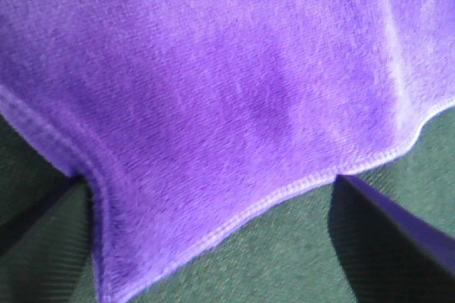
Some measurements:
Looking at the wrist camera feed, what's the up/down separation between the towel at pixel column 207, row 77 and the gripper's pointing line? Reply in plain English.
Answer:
The vertical component of the towel at pixel column 207, row 77's offset from the gripper axis, in the wrist image, is 0.037 m up.
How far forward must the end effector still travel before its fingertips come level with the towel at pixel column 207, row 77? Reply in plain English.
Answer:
The fingertips would come level with the towel at pixel column 207, row 77 after a forward move of 0.019 m.
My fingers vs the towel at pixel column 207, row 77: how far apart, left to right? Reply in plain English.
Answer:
The TCP must translate sideways to align with the towel at pixel column 207, row 77, by 0.001 m to the left.
